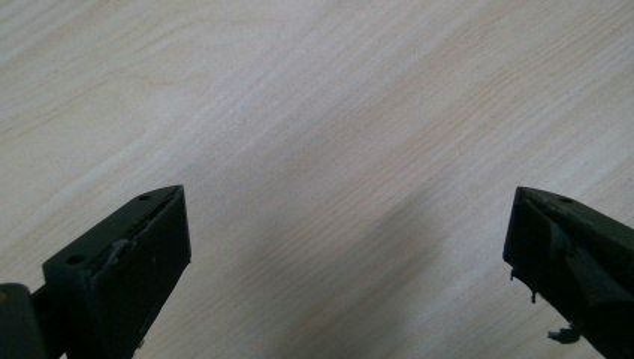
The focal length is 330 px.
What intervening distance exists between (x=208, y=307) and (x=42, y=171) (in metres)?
0.087

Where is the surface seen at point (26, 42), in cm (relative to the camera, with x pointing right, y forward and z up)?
(-12.4, 13.7, 5.8)

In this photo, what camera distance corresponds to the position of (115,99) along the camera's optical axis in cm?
13.4

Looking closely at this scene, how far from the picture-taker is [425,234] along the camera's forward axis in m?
0.125

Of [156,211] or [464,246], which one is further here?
[464,246]

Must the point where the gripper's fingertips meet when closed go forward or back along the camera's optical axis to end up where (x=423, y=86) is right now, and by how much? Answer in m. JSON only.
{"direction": "forward", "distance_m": 0.019}

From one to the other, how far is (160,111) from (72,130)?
37 millimetres

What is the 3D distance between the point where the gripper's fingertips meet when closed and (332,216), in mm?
15

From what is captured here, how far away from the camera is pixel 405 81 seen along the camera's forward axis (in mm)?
133

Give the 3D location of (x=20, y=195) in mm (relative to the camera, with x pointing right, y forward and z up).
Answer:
(-119, 129, -6)

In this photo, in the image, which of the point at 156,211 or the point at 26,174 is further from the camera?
the point at 26,174

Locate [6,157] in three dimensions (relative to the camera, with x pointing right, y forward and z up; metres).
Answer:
(-0.126, 0.131, 0.009)

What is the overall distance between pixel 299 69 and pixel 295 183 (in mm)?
47

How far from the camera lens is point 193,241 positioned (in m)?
0.126

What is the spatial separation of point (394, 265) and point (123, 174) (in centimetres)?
11.3

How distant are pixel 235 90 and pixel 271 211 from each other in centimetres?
5.2

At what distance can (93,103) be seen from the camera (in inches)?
5.25

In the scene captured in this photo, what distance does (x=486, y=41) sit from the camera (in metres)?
0.135

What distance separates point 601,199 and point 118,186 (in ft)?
0.626

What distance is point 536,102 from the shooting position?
0.431ft

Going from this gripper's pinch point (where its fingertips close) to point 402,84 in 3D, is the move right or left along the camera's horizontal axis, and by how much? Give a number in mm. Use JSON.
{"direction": "right", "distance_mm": 26}

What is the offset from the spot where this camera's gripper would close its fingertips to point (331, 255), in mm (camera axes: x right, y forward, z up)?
(-4, 11, -21)

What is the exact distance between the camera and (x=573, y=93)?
0.132 meters

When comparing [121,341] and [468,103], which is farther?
[468,103]

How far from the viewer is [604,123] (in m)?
0.130
